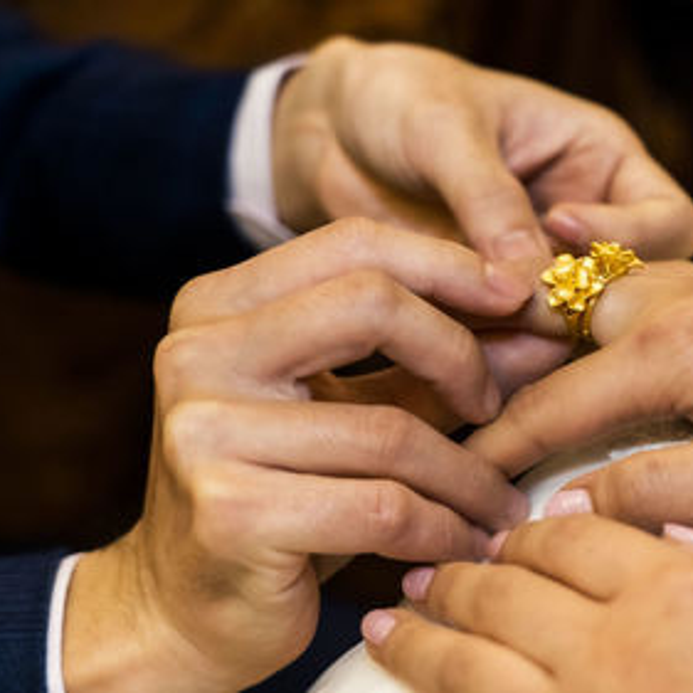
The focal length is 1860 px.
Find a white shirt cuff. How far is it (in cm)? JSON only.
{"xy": [257, 156], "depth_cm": 61.1}
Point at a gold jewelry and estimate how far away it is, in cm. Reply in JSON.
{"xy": [585, 282], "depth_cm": 44.7}
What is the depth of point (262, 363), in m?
0.41
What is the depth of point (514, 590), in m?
0.39
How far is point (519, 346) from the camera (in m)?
0.46
